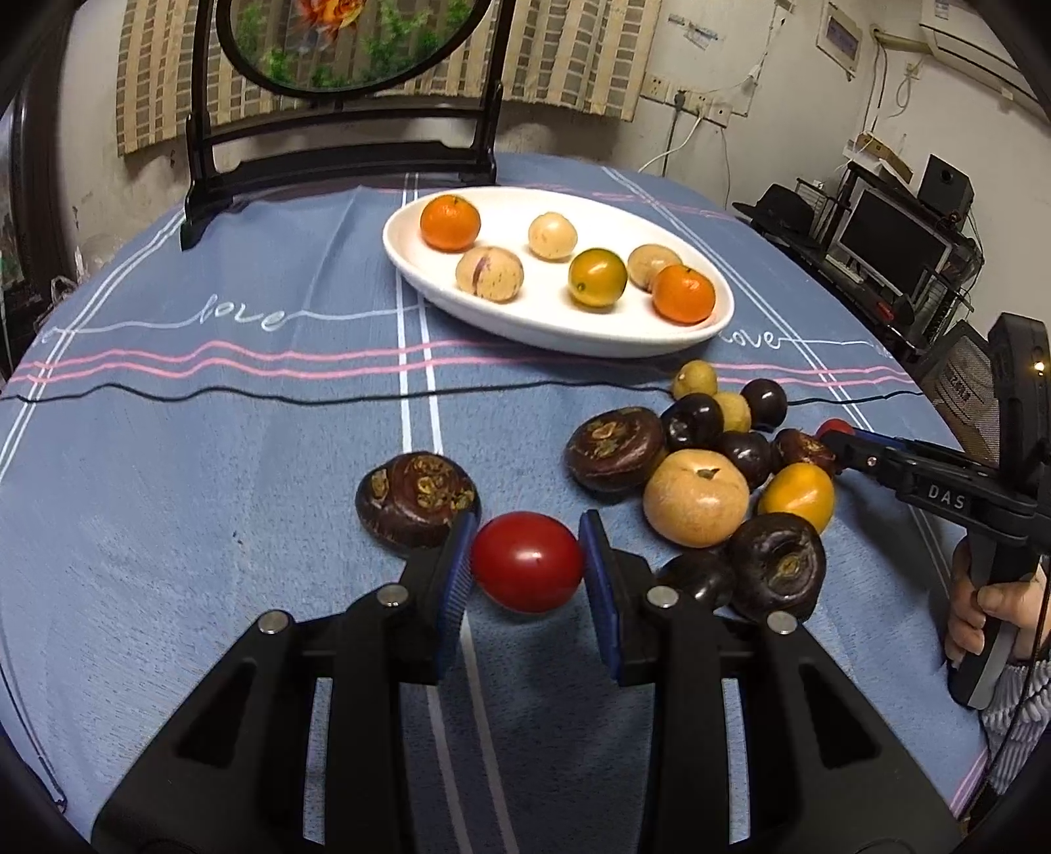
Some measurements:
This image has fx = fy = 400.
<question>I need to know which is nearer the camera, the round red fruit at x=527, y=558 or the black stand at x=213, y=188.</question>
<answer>the round red fruit</answer>
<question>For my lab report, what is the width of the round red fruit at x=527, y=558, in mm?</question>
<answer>approx. 32 millimeters</answer>
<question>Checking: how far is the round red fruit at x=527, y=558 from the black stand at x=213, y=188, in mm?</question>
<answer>approx. 513 millimeters</answer>
